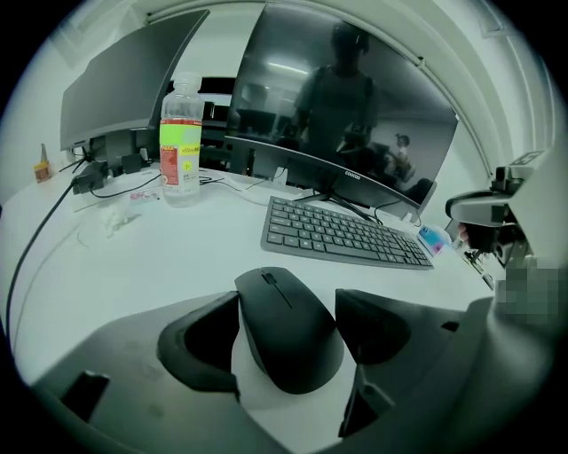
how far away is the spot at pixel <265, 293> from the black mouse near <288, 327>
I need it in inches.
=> 1.3
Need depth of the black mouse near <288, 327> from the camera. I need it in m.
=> 0.083
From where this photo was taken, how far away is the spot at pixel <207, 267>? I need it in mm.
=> 123
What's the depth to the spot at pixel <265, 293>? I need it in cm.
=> 10.3
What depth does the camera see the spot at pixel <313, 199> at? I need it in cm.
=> 35.8
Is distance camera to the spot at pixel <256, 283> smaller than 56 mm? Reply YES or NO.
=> NO
